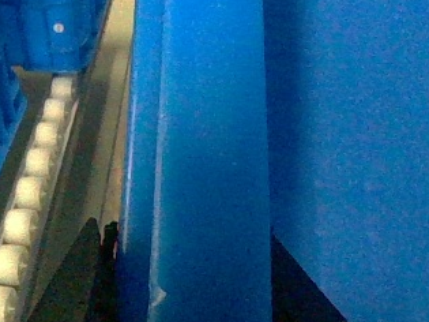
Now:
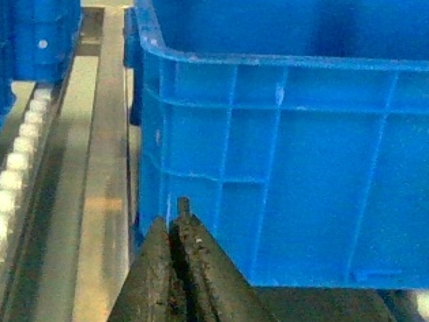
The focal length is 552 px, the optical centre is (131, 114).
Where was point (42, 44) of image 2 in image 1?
[58, 28]
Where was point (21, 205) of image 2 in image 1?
[13, 303]
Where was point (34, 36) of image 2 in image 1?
[47, 20]
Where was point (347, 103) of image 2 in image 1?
out of view
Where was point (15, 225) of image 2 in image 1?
out of view
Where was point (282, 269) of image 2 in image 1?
out of view
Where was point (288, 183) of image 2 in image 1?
out of view
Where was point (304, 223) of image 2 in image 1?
out of view
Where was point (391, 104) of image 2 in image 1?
out of view
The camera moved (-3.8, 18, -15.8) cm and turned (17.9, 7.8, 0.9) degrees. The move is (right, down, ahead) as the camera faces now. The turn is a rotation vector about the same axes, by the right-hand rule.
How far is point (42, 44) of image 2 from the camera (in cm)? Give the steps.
In image 1: (58, 28)
Lens distortion: small
Corrected for the turn = (58, 28) rotated by (-17.9, -7.8, -0.9) degrees = (-21, 204)
Shift in y = 204 − 44 = 160 px
Pixels from centre = 204 − 114 = 90 px
Depth = (focal length × move down − pixels from centre × move ahead) ÷ shift = (552 × 18 − 90 × (-15.8)) ÷ 160 = (9936 − (-1422)) ÷ 160 = 11358 ÷ 160 = 71.0 cm
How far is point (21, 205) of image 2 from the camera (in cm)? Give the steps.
In image 1: (13, 303)
Lens distortion: small
Corrected for the turn = (13, 303) rotated by (-17.9, -7.8, -0.9) degrees = (-94, 545)
Shift in y = 545 − 205 = 340 px
Pixels from centre = 545 − 114 = 431 px
Depth = (focal length × move down − pixels from centre × move ahead) ÷ shift = (552 × 18 − 431 × (-15.8)) ÷ 340 = (9936 − (-6809.8)) ÷ 340 = 16745.8 ÷ 340 = 49.3 cm
